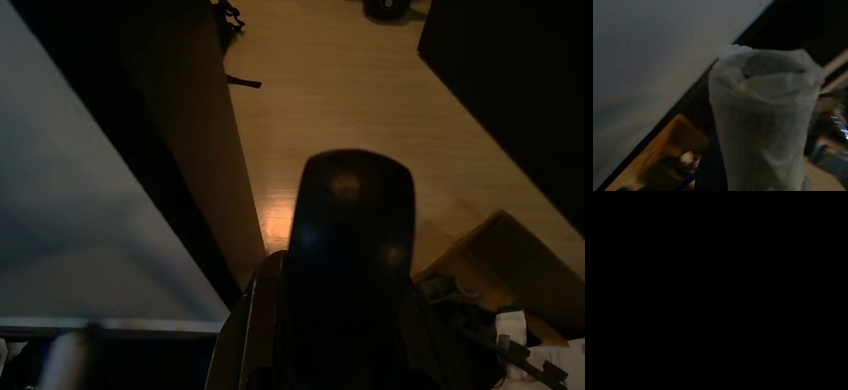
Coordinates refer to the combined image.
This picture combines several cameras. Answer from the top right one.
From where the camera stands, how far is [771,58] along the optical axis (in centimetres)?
6.6

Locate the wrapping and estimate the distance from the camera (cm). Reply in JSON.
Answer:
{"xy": [770, 130], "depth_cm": 6.0}

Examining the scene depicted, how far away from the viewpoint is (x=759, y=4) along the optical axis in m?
0.323

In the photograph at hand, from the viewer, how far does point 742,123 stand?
6.1 cm

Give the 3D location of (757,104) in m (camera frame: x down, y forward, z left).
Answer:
(0.002, 0.058, -0.010)

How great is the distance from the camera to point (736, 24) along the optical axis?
0.331 m

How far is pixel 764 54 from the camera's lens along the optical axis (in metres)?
0.066

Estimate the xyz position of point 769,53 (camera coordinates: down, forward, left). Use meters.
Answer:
(-0.013, 0.067, -0.015)

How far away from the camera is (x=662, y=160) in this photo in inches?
36.35

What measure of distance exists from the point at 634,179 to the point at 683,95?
0.584m

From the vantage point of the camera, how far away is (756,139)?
61mm

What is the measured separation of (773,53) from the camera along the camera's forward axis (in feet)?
0.218

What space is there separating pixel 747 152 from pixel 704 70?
33.4 cm
